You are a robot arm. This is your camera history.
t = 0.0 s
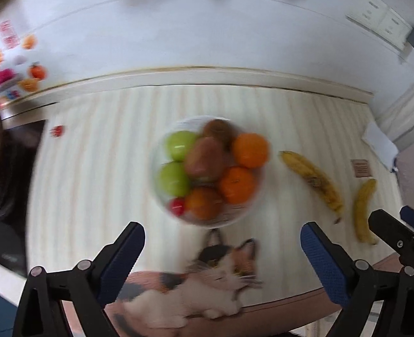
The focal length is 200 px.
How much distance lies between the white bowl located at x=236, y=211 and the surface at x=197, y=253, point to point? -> 9.8 centimetres
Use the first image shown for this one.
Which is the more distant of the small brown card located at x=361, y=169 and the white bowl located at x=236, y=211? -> the small brown card
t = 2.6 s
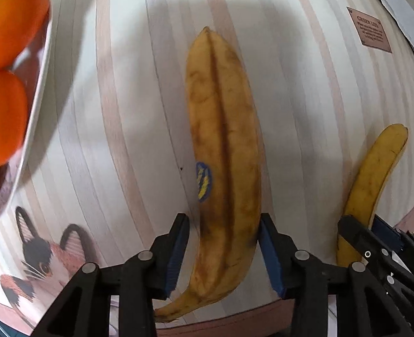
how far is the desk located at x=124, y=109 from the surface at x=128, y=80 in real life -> 1.7 centimetres
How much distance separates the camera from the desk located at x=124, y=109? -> 9.7 centimetres
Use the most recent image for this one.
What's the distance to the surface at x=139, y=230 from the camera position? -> 10.7 centimetres
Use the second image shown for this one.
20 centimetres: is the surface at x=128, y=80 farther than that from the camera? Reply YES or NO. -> NO
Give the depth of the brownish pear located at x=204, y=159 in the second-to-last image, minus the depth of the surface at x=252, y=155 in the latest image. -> 18.0 centimetres
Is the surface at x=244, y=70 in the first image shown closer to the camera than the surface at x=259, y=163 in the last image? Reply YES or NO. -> NO
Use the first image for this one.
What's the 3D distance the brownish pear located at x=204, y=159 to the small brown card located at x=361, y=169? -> 41.1 centimetres
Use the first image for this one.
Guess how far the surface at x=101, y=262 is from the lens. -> 7.2 centimetres
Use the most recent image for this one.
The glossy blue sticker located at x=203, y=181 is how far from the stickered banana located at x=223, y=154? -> 1.7 centimetres
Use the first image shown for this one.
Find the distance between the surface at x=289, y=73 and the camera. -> 42.0 centimetres
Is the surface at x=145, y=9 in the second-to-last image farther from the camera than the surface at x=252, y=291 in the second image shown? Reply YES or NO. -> YES
